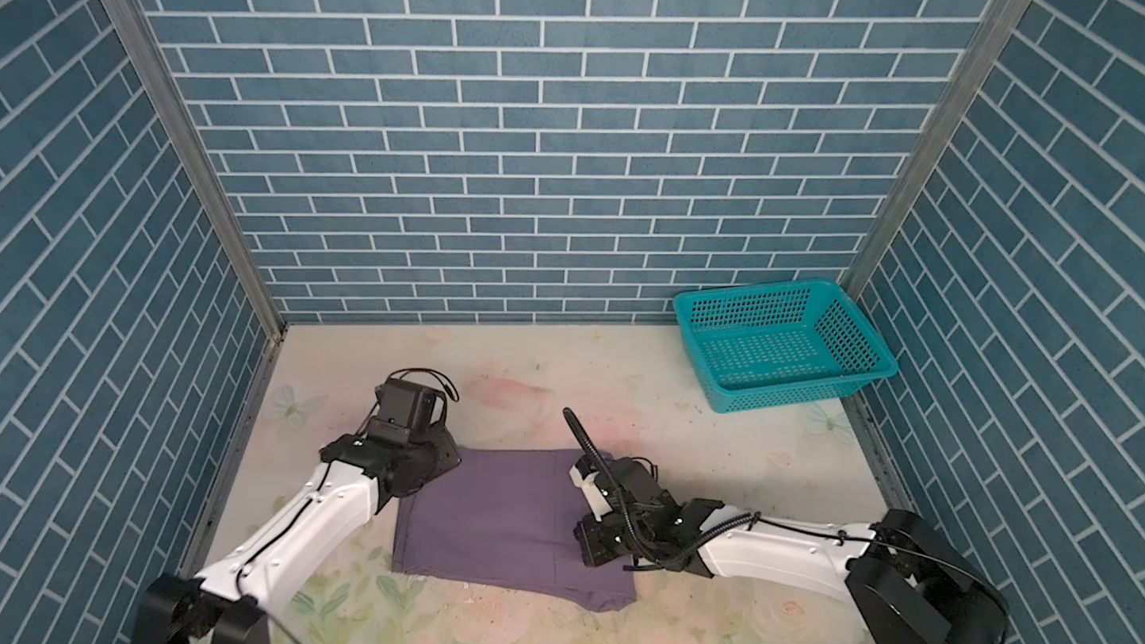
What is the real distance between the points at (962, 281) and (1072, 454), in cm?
30.4
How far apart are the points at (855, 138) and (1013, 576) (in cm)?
69.7
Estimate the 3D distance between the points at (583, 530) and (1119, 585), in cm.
60.8
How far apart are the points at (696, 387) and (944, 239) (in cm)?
46.5
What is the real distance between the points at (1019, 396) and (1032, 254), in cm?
18.9
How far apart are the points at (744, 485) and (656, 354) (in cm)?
32.0
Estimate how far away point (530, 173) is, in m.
0.997
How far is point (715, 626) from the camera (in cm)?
85.3
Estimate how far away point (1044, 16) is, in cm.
76.2
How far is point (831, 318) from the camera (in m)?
1.176
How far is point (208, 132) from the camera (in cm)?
93.9
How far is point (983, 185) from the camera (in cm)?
85.9
